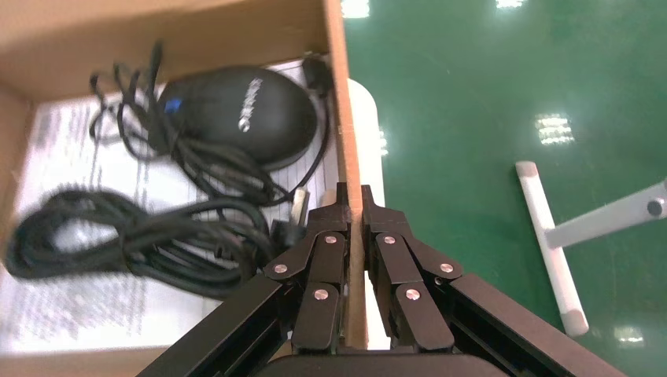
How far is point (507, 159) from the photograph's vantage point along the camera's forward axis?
110.3 cm

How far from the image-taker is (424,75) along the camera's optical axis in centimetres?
119.8

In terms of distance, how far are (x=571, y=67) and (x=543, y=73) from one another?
105 millimetres

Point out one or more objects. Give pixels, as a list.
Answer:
- mouse [237, 115]

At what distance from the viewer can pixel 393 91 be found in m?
1.182

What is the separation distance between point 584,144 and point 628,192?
0.192m

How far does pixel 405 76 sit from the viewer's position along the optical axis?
1199 mm

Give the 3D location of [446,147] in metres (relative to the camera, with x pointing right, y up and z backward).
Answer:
(0.361, 0.147, -1.119)

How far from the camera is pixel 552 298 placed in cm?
97.4

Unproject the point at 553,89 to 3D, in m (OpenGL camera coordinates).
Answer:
(0.754, 0.355, -1.178)

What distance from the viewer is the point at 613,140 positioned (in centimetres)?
112.2

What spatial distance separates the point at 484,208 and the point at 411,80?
0.500 metres

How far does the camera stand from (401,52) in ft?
4.028

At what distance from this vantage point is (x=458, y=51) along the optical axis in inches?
48.31

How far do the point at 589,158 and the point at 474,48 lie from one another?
0.537 m
